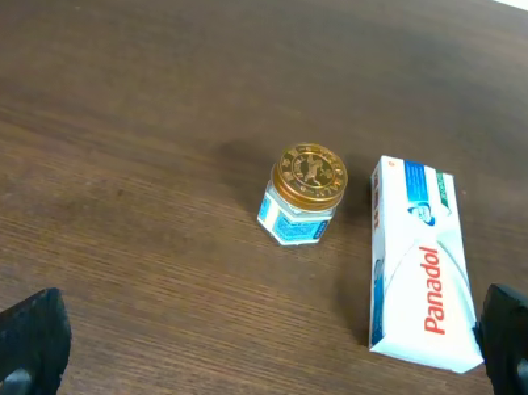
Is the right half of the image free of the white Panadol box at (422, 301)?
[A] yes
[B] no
[B] no
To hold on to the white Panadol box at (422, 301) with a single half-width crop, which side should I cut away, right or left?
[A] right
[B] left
[B] left
